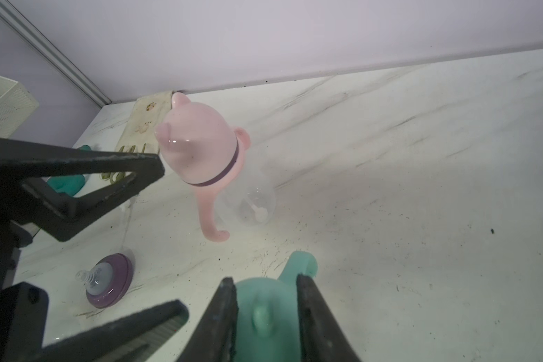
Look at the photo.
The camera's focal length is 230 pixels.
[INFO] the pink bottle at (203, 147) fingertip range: 5.1 in
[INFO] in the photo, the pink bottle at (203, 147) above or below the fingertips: above
